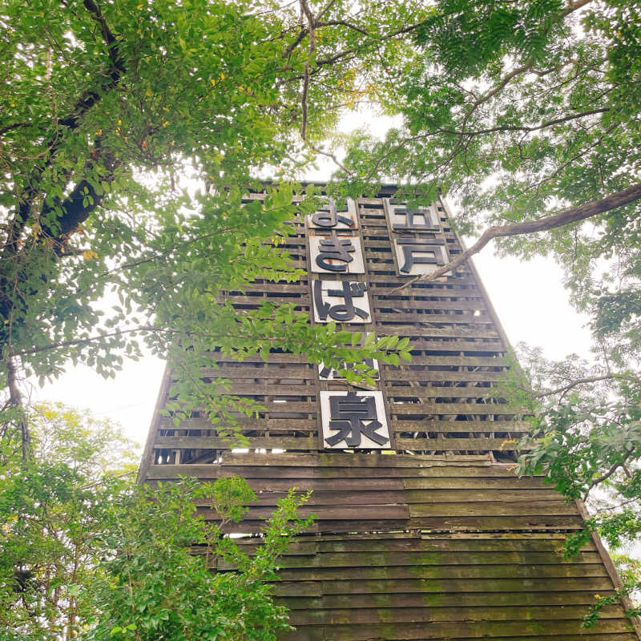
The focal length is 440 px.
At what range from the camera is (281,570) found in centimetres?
495

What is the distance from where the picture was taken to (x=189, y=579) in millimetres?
2936

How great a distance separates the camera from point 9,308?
3049mm

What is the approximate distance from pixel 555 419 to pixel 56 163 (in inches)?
176

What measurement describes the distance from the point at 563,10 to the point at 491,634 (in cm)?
673

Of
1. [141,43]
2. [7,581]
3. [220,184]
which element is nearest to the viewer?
[141,43]

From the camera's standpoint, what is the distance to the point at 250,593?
10.5 feet

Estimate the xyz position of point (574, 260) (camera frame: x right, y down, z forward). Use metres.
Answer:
(4.22, -1.00, 7.34)

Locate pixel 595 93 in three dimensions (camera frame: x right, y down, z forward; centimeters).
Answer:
(345, -285, 555)

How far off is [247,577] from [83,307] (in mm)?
2428

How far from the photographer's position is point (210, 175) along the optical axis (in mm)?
3215

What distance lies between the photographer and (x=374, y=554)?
16.9 feet

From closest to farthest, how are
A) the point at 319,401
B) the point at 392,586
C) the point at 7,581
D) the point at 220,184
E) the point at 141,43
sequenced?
1. the point at 141,43
2. the point at 220,184
3. the point at 7,581
4. the point at 392,586
5. the point at 319,401

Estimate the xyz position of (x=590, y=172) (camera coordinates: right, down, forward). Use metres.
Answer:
(3.52, -1.93, 5.79)

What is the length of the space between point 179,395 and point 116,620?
4.63ft

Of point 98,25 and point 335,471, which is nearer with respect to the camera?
point 98,25

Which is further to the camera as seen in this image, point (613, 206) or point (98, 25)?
point (613, 206)

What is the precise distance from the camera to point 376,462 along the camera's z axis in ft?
19.2

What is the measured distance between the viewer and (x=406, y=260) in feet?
26.2

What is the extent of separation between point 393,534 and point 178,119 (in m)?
4.93

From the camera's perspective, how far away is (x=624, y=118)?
15.5 ft

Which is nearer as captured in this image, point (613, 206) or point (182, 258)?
point (182, 258)

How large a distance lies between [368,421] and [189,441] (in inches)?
94.7
